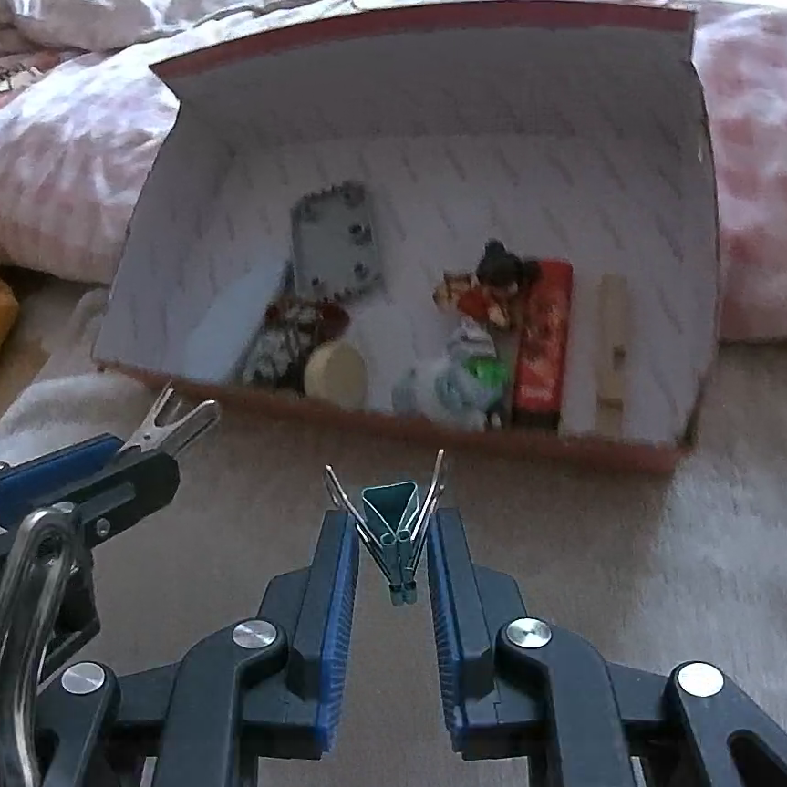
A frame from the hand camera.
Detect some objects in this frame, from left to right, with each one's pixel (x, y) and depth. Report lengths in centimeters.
light blue object: [213, 352]; 27.7 cm
round beige object: [336, 372]; 23.6 cm
gray plastic part: [336, 257]; 27.6 cm
light blue object: [442, 390]; 17.6 cm
small doll figurine: [460, 388]; 17.7 cm
small doll figurine: [491, 295]; 23.2 cm
red rectangular packet: [538, 383]; 22.0 cm
white cardboard box: [577, 132]; 25.4 cm
wooden stick: [613, 357]; 21.7 cm

